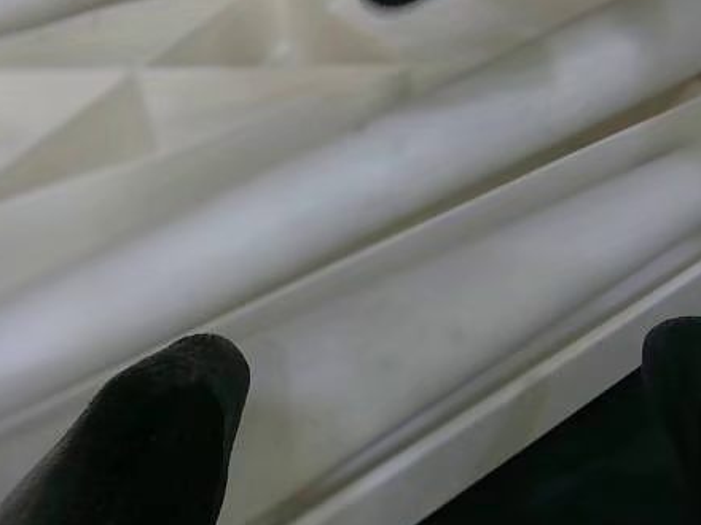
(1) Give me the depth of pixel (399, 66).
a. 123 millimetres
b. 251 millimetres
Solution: b. 251 millimetres
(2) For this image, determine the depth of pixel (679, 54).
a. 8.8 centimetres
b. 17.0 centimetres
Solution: b. 17.0 centimetres
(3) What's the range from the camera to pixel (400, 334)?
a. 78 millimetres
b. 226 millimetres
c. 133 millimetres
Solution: c. 133 millimetres
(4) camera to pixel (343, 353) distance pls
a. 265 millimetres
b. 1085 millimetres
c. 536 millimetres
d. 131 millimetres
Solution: d. 131 millimetres
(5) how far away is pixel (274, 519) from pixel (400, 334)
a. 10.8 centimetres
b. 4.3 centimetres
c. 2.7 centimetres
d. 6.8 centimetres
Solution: b. 4.3 centimetres
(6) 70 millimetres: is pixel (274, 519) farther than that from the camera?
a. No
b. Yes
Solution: b. Yes
